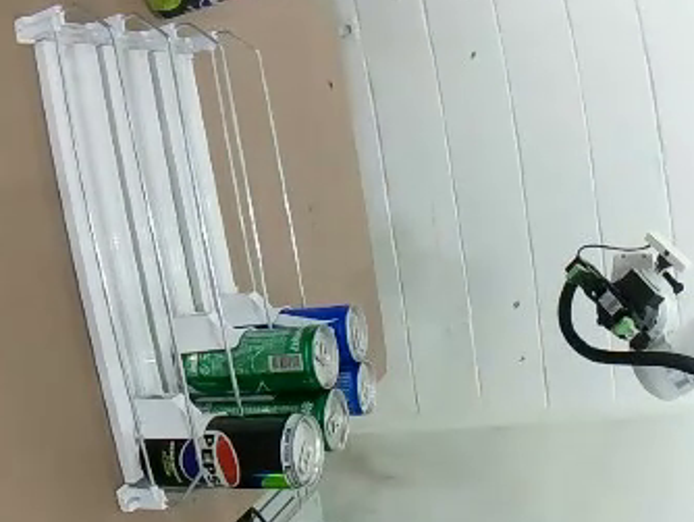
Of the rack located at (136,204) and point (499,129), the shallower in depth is the rack located at (136,204).
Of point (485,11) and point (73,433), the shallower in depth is point (73,433).
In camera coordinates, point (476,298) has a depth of 2.03 m.
